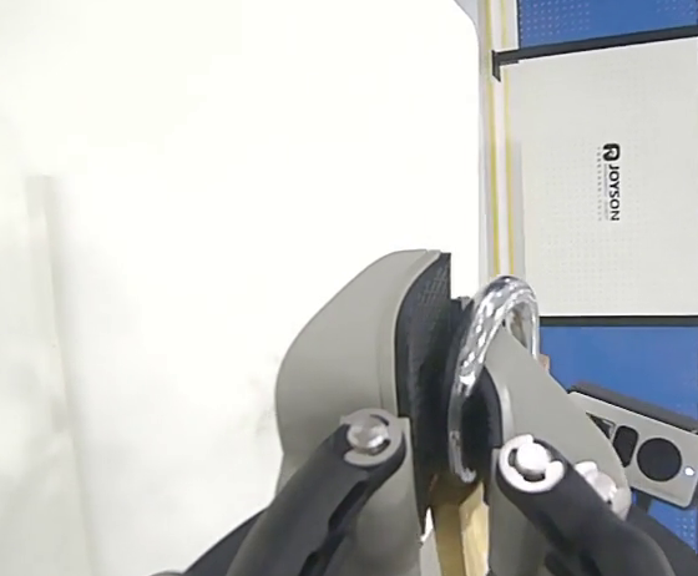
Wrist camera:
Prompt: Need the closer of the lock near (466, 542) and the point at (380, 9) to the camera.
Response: The lock near (466, 542), by the look of it.

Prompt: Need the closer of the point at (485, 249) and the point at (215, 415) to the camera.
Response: The point at (215, 415), by the look of it.

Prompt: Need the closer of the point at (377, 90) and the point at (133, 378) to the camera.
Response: The point at (133, 378), by the look of it.

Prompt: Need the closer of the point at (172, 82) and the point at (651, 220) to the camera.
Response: The point at (172, 82), by the look of it.

